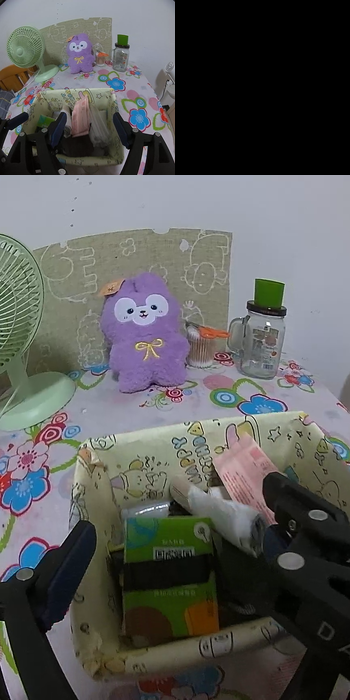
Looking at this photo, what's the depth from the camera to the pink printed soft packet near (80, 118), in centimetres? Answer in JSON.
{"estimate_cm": 14}
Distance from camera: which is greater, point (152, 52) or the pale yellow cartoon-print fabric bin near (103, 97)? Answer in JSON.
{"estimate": "point (152, 52)"}
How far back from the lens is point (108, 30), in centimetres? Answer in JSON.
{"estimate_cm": 38}
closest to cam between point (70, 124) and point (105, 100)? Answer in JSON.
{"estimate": "point (70, 124)"}
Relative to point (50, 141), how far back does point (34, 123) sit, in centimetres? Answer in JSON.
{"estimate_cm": 9}
